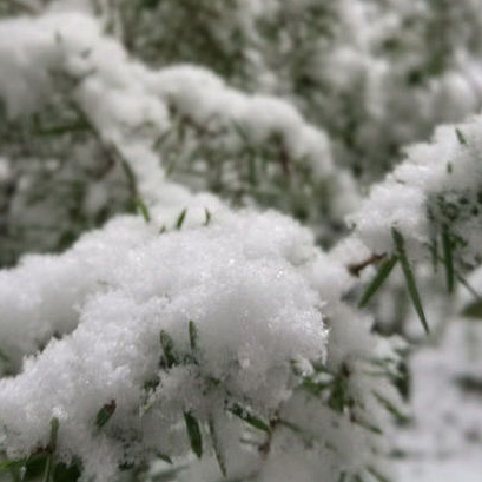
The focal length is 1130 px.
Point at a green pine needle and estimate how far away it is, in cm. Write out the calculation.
Location: (409, 278)
Endpoints: (394, 229), (427, 332)
Span in pixels = sqrt((427 - 394)^2 + (332 - 229)^2) = 108 px
True span: about 1.9 cm
Distance = focal length * true span / span in pixels = 1130 * 1.9 / 108 = 19.9 cm
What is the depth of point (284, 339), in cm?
19.0
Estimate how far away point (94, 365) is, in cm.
19.1
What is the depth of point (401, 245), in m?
0.203
